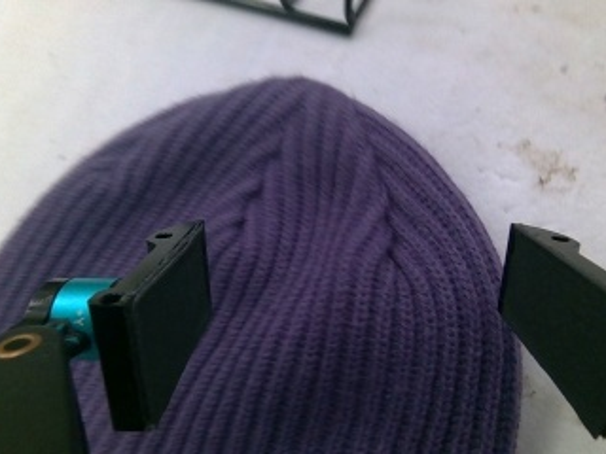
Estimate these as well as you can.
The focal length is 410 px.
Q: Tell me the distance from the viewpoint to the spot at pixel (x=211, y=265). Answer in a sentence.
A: The camera is 13.5 cm from the spot at pixel (x=211, y=265).
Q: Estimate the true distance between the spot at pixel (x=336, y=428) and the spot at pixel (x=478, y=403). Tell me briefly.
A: Around 4.0 cm, point to point.
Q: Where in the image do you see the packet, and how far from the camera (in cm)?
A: I can't see the packet here.
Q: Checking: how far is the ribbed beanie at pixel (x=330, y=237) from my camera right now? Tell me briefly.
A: Estimated at 13.1 cm.
